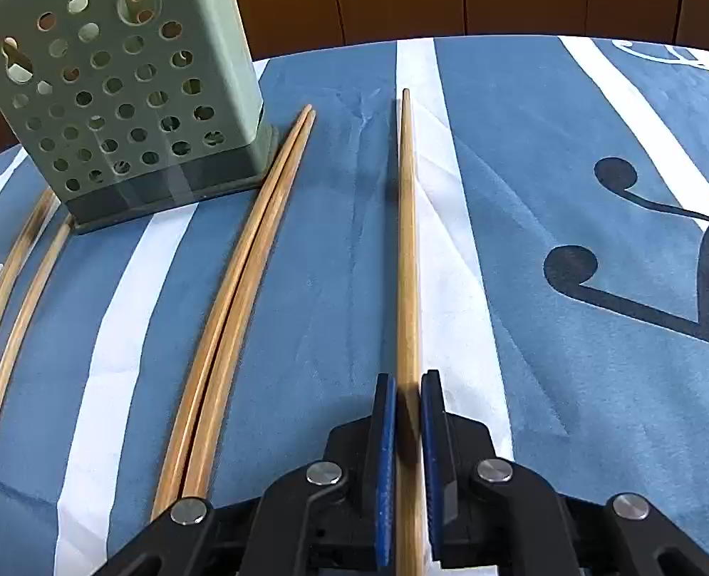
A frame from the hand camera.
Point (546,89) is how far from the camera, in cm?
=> ~23.1 centimeters
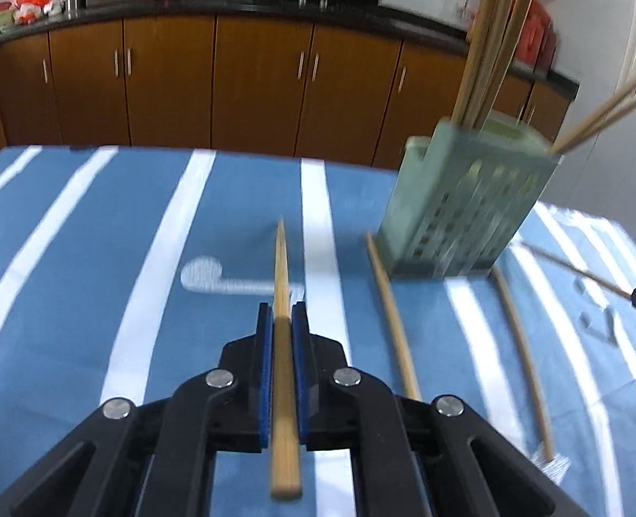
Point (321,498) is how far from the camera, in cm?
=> ~15.2 centimeters
